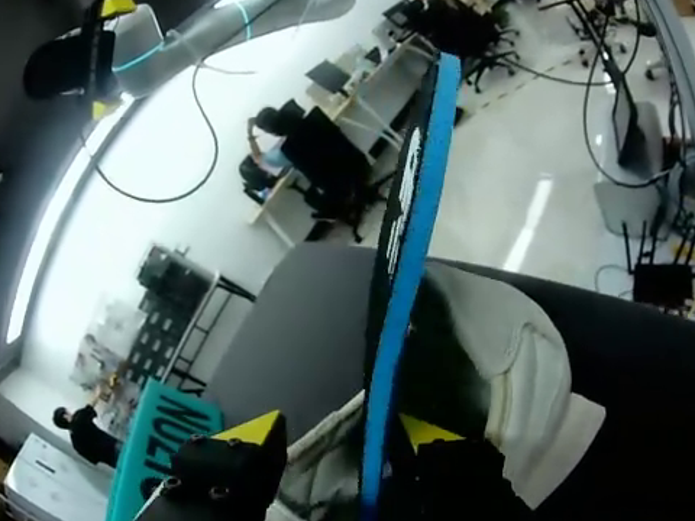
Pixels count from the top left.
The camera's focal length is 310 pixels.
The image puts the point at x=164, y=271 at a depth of 2.20 m.
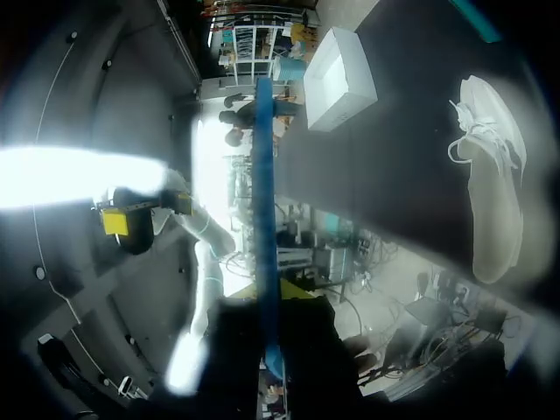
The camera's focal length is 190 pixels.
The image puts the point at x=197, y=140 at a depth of 4.31 m.
